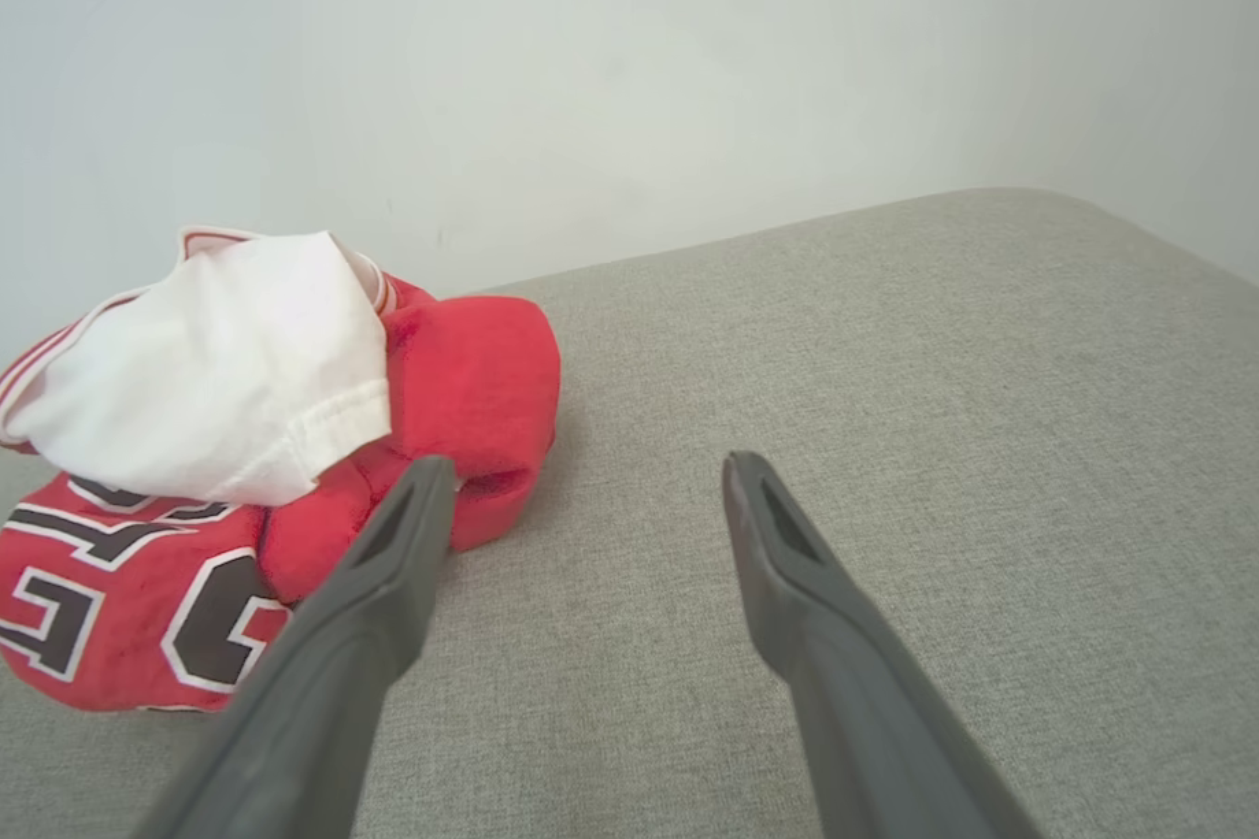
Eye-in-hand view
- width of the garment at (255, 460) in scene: 5 inches
